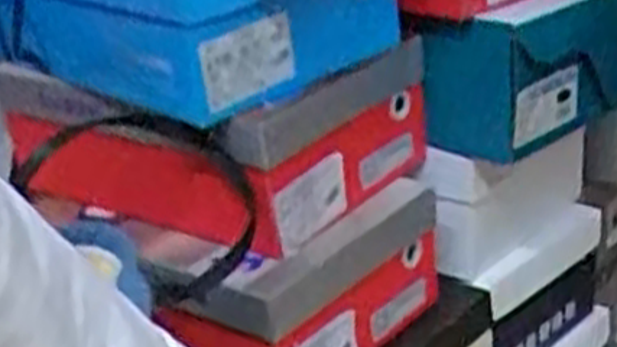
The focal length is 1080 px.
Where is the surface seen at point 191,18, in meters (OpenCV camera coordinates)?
(-0.082, -0.109, 0.771)

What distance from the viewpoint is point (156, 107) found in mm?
832

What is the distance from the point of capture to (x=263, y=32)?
77.0cm

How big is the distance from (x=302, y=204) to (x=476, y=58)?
0.691 ft

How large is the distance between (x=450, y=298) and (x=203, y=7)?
347 millimetres

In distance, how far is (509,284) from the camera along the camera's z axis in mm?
985

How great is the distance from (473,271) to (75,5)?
0.416m

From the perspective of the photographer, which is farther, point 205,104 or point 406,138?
point 406,138

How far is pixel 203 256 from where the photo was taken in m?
0.852

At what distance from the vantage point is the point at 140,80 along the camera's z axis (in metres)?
0.832

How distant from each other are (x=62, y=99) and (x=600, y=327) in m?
0.573

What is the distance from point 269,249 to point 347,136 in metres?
0.117

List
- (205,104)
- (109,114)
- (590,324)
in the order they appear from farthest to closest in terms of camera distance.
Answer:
(590,324), (109,114), (205,104)

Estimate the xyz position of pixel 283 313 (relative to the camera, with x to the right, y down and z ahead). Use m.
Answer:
(-0.017, 0.100, 0.778)

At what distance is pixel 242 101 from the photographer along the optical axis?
2.668 ft

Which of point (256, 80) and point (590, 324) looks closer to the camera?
point (256, 80)

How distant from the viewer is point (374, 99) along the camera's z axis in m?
0.875

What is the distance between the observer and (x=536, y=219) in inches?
38.42

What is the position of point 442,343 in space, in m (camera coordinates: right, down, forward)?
(0.113, 0.143, 0.911)

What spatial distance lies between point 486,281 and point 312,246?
24.7 cm

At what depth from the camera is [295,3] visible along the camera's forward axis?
0.749 metres

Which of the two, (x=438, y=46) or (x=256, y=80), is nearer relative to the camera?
(x=256, y=80)

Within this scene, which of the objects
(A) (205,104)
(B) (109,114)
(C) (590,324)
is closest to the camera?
(A) (205,104)
